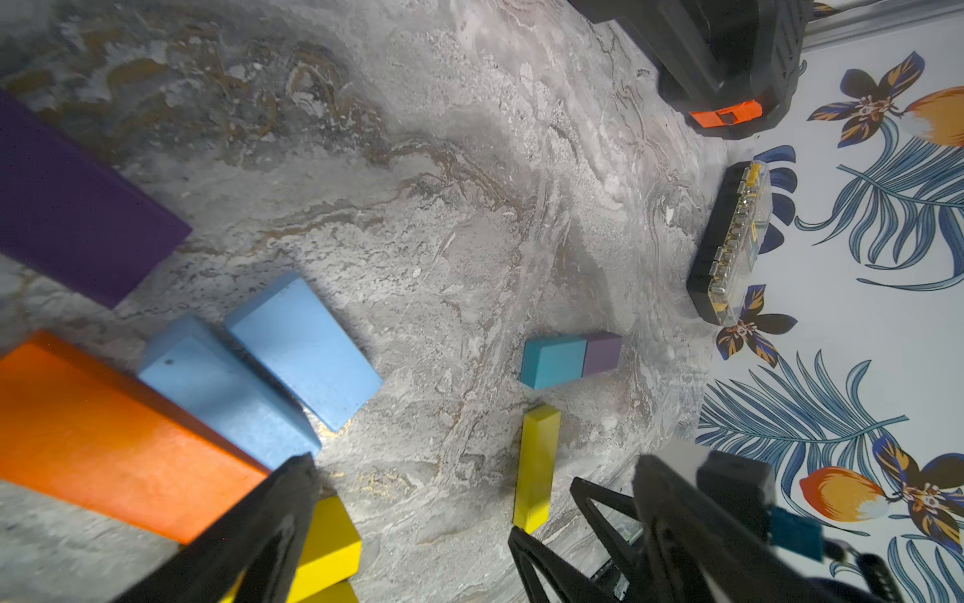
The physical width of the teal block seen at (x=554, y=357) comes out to 34 mm.
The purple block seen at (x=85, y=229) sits 89 mm from the camera.
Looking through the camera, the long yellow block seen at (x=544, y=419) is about 248 mm away.
